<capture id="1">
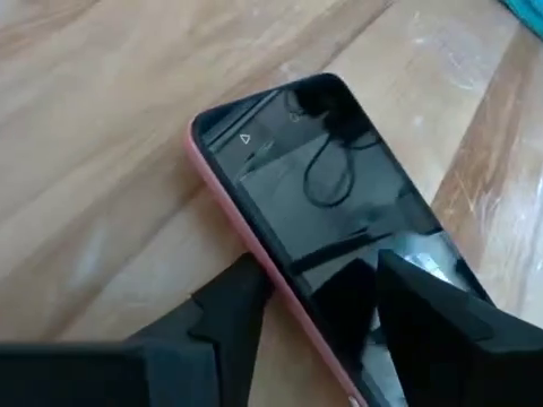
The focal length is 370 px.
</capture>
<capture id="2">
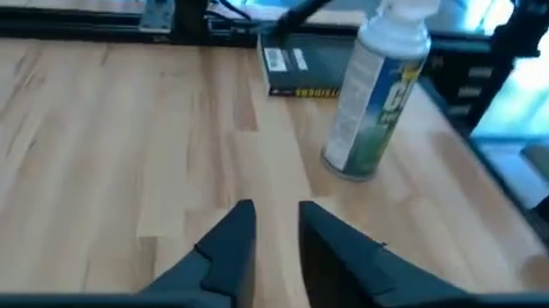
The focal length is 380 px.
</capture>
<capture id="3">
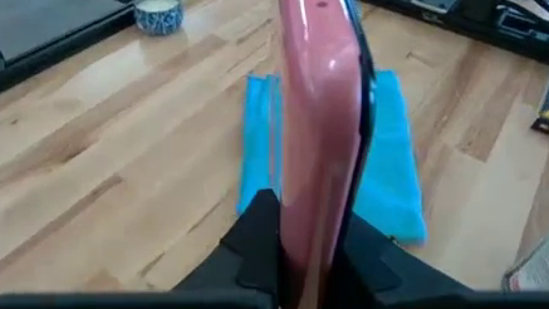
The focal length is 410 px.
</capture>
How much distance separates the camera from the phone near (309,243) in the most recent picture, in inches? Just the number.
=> 2.7
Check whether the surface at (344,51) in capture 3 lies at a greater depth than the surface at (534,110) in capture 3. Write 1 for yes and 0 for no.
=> 0
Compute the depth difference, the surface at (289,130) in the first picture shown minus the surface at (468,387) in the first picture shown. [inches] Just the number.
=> 1.8
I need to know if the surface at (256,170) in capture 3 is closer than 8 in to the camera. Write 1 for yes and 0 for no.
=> 0
